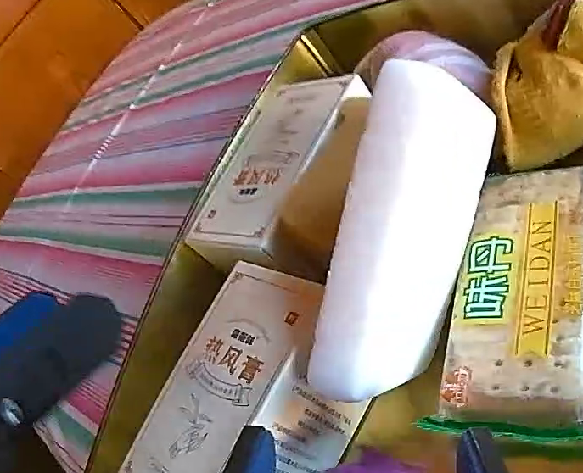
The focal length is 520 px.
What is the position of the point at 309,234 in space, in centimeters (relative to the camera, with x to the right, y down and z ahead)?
(0.6, -0.1, 18.8)

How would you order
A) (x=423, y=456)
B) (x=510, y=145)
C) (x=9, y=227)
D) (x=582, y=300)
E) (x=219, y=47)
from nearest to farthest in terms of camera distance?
(x=582, y=300) → (x=423, y=456) → (x=510, y=145) → (x=219, y=47) → (x=9, y=227)

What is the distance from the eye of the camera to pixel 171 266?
0.741 feet

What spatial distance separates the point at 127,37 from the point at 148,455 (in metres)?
0.956

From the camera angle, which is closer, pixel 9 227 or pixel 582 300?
pixel 582 300

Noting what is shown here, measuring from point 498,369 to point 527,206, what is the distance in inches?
2.40

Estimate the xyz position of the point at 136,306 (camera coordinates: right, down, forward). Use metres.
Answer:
(-0.103, 0.044, 0.332)

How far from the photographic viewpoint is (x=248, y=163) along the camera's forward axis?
0.771ft

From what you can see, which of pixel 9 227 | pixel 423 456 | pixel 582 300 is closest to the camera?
pixel 582 300

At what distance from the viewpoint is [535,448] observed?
0.141 m

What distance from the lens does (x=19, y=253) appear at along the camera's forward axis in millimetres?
558

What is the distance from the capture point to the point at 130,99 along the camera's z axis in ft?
1.968

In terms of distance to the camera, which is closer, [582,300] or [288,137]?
[582,300]

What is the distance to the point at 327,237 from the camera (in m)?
0.183

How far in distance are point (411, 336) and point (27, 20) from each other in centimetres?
94.0

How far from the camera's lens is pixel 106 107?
653 mm

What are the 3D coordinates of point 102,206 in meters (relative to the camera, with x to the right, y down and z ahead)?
(-0.175, -0.031, 0.461)

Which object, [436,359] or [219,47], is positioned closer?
[436,359]

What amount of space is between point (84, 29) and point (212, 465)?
0.948m

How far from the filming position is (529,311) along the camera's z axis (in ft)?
0.481

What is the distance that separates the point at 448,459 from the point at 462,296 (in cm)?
5.5

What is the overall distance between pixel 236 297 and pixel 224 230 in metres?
0.036

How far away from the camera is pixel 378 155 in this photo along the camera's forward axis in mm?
151
